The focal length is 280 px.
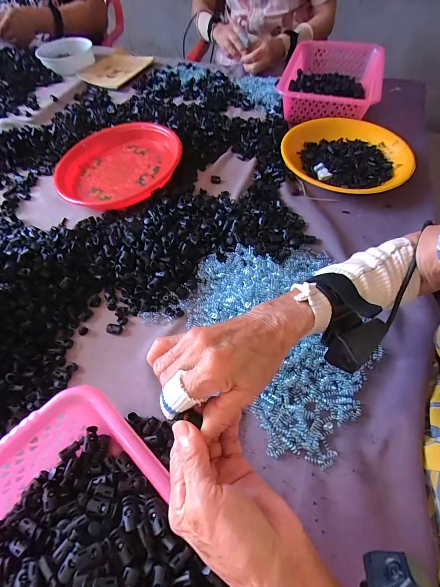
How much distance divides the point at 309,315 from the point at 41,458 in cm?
31.0

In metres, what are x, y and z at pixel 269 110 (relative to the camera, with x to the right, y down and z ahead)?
(0.124, -0.459, 0.703)

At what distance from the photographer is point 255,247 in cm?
44.2

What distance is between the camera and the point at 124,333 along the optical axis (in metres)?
0.401

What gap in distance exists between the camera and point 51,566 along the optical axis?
23.6 centimetres

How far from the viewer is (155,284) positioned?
0.414 meters

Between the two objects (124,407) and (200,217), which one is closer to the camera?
(124,407)

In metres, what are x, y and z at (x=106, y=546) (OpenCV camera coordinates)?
(-0.098, 0.218, 0.242)

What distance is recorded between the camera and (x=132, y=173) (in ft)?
1.854

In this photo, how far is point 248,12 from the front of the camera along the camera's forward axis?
855 millimetres

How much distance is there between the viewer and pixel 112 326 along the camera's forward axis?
399mm

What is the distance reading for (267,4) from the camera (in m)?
0.813

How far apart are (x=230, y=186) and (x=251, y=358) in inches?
17.25

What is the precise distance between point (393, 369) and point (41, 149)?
2.624ft

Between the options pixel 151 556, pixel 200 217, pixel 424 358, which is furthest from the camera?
pixel 200 217

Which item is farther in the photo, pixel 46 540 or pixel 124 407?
pixel 124 407

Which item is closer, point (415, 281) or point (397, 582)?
point (397, 582)

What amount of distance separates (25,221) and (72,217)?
0.093 m

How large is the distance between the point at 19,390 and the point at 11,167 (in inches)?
20.80

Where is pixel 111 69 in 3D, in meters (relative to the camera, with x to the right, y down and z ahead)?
(-0.333, -0.686, 0.859)

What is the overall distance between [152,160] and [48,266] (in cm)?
31.1

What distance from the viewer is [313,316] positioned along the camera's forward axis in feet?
0.817

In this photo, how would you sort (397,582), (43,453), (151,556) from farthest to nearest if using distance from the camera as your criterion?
1. (43,453)
2. (151,556)
3. (397,582)
